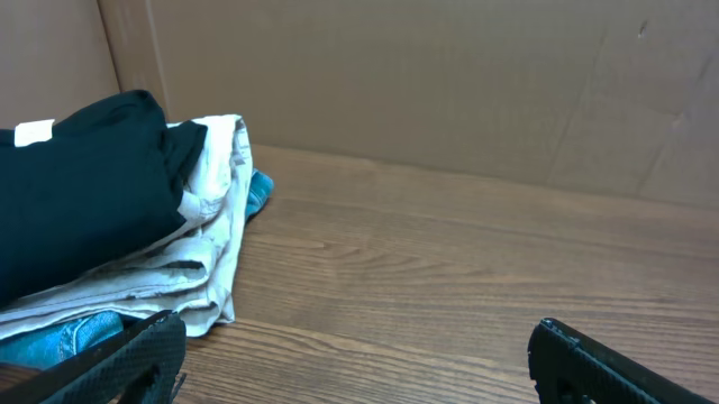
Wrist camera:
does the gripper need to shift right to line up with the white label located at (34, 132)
no

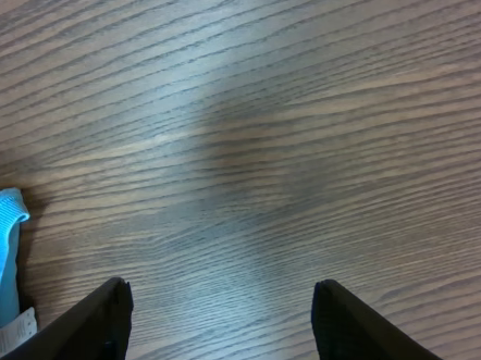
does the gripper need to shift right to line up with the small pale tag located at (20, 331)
no

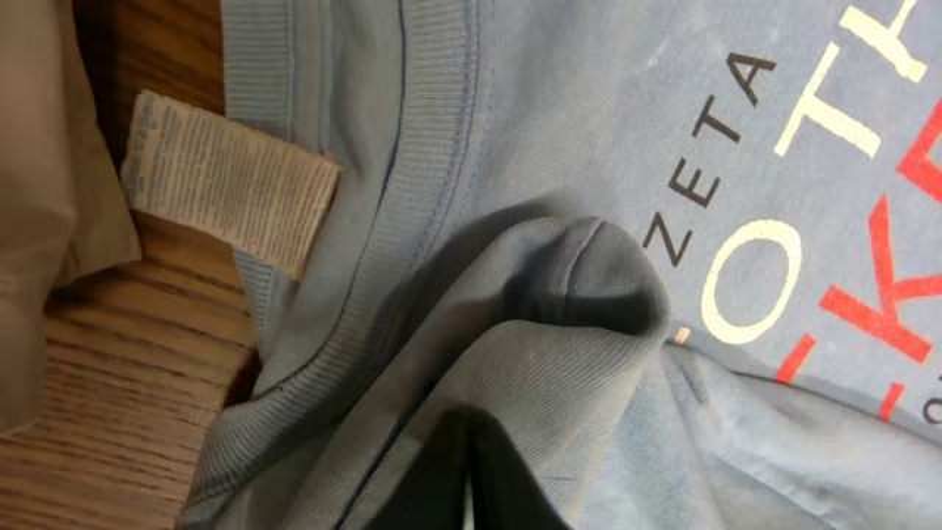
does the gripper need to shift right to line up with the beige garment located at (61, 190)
no

